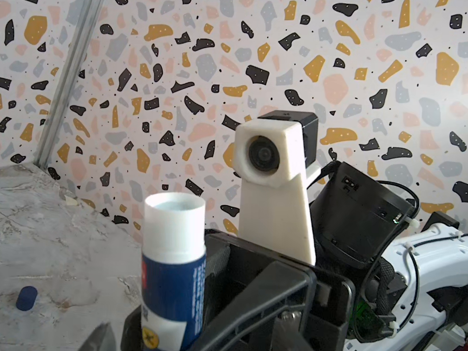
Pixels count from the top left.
1. So if I just push forward from here, do I pass within 1 centimetre of the blue-and-white glue stick at (x=173, y=223)? Write 1 for yes and 0 for no.
0
2. Is the gripper going to be short of the blue-and-white glue stick at (x=173, y=223) even after moving 5 centimetres in the direction it points? Write 1 for yes and 0 for no.
0
